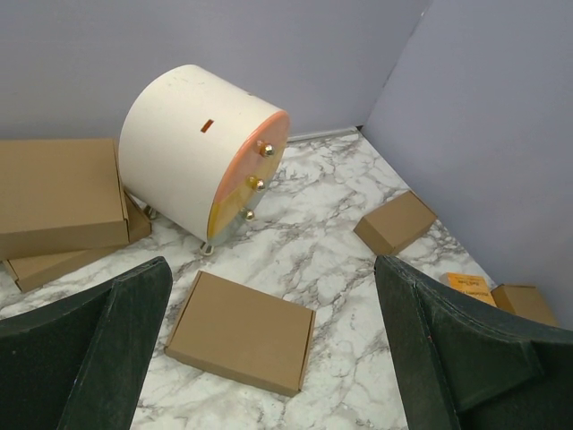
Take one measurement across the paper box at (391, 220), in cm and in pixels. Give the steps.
Physical size ≈ 10.0 cm
Edges: (381, 206), (410, 244)
Apparent size = √((410 - 381)² + (244 - 206)²) = 48 px
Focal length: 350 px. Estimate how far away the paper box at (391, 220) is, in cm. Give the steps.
Distance from the camera = focal length · physical size / apparent size = 350 · 10.0 / 48 = 72.9 cm
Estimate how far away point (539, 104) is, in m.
0.676
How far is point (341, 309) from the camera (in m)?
0.635
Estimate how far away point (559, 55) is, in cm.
63.4
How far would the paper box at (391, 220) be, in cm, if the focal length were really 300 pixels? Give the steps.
Distance from the camera = focal length · physical size / apparent size = 300 · 10.0 / 48 = 62.5 cm
